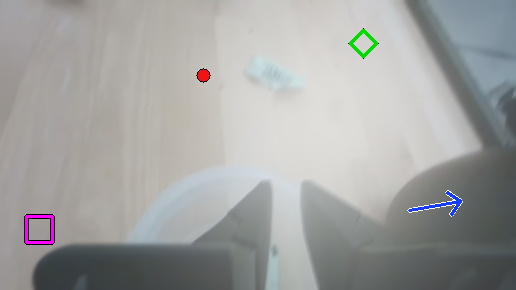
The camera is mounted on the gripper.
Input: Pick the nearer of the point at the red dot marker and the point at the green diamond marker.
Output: the point at the red dot marker
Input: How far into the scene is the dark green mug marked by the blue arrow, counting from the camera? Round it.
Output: roughly 6in
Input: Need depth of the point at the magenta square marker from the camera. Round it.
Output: roughly 6in
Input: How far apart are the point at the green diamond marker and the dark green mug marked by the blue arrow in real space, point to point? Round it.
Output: roughly 10in
